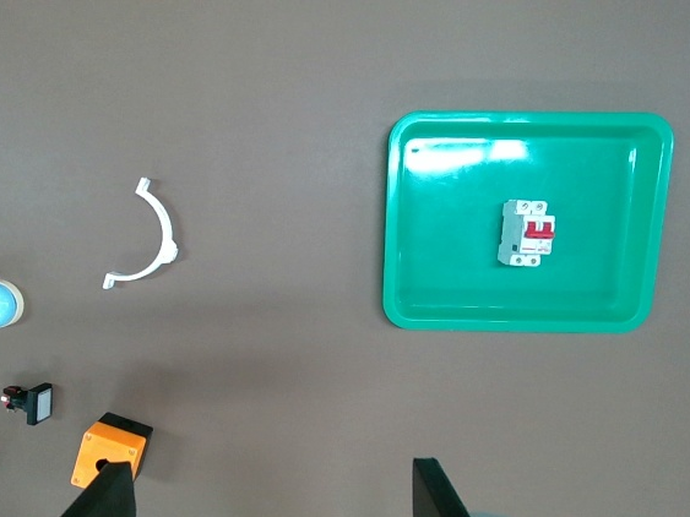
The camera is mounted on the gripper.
**the depth at the tray at (423, 282) (m)? Tell me briefly.**
Roughly 0.613 m.

**Hey, how wide's the tray at (423, 282) (m)? Tell me briefly.**
Looks like 0.333 m.

